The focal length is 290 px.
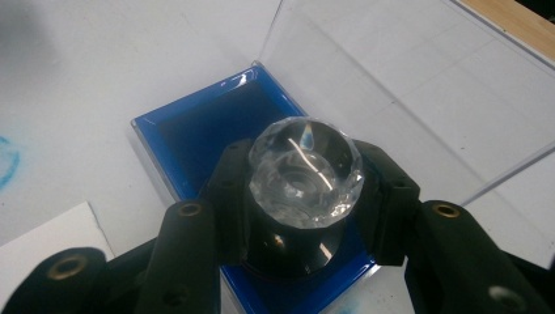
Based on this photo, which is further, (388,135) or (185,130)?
(388,135)

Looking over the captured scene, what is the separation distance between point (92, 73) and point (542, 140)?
31.1 centimetres

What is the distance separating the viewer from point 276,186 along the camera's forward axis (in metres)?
0.091

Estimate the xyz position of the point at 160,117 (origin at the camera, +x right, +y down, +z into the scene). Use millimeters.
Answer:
(-65, -22, 159)

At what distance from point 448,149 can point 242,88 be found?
0.455 feet

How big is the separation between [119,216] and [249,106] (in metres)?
0.091

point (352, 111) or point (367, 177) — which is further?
point (352, 111)

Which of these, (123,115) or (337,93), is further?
(337,93)

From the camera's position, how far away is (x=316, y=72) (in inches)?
8.20

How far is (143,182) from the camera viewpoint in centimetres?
15.5

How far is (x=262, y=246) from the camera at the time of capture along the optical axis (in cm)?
9.9

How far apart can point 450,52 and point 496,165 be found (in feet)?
0.345

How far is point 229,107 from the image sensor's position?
0.547 feet

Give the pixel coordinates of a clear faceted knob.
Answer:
(304, 168)

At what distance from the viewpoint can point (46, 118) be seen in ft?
0.556

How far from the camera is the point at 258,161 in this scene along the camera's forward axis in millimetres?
95

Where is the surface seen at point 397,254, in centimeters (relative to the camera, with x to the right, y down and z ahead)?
(3.5, 2.8, 8.2)

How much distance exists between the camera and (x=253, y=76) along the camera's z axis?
17.9 centimetres
